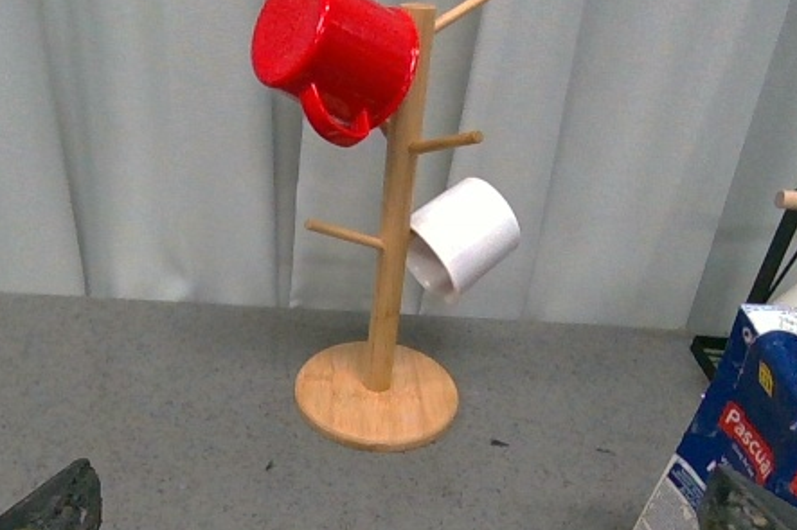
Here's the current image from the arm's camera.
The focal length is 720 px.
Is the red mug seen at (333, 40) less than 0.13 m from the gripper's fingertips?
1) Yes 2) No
2

